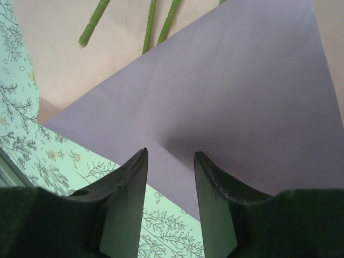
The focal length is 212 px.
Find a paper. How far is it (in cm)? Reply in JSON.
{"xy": [231, 91], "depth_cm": 15.7}
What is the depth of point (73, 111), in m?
0.225
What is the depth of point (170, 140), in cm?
18.3
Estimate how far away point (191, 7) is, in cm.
16.2
